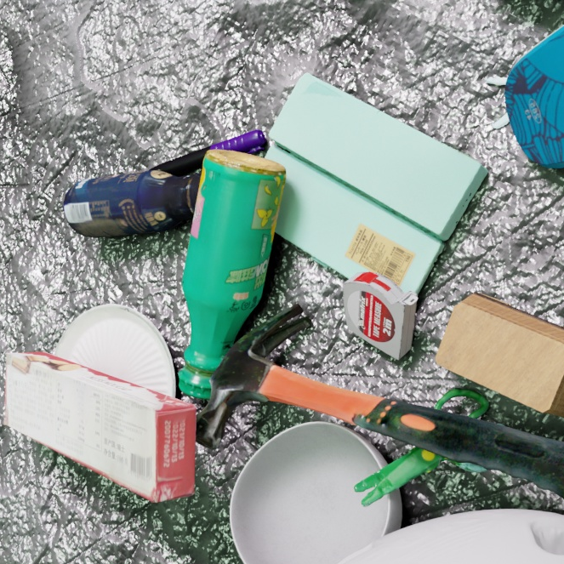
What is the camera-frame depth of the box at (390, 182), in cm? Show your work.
Edges: (268, 135), (453, 231)
True size parallel to the image plane ≈ 17.2 cm
Size in the image = √((453 − 268)² + (231 − 135)²) = 208 px
Focal length ≈ 780 px
Depth = focal length × true size / size in the image = 780 × 17.2 / 208 = 64.5 cm
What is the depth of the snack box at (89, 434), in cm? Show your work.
Edges: (4, 393), (195, 460)
True size parallel to the image plane ≈ 17.5 cm
Size in the image = √((195 − 4)² + (460 − 393)²) = 202 px
Depth = focal length × true size / size in the image = 780 × 17.5 / 202 = 67.6 cm
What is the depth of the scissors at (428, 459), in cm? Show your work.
Edges: (477, 391), (364, 506)
True size parallel to the image plane ≈ 12.0 cm
Size in the image = √((477 − 364)² + (506 − 391)²) = 161 px
Depth = focal length × true size / size in the image = 780 × 12.0 / 161 = 58.1 cm
